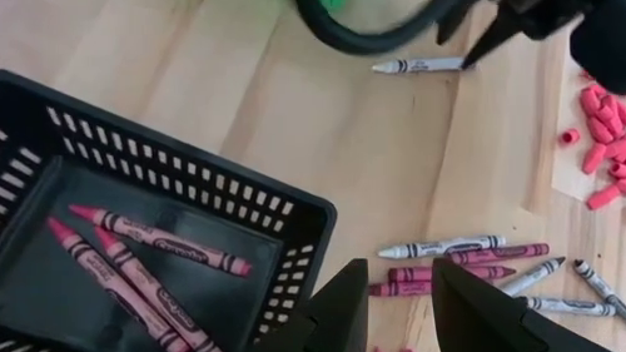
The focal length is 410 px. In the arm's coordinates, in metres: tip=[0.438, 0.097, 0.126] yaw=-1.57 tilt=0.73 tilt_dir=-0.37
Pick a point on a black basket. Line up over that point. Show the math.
Black basket: at (43, 125)
Going straight down, the gripper lands at: (310, 304)
Offset right in the image ~ -0.133 m
Offset up in the image ~ 0.074 m
Image right, in the arm's axes = (cos(yaw), sin(yaw)) = (cos(-1.57), sin(-1.57)) = (0.001, -1.000)
Image up, in the arm's axes = (-sin(yaw), cos(yaw)) = (1.000, 0.001)
Move = offset right * image right + offset up * image up = -0.133 * (0.001, -1.000) + 0.074 * (1.000, 0.001) = (0.074, 0.133) m
Target = tip + move = (0.438, 0.097) + (0.074, 0.133) = (0.512, 0.230) m
Distance to move = sqrt(0.074**2 + 0.133**2) = 0.152 m
Lined up before moving (within 0.02 m)? 0.152 >= 0.02, so no
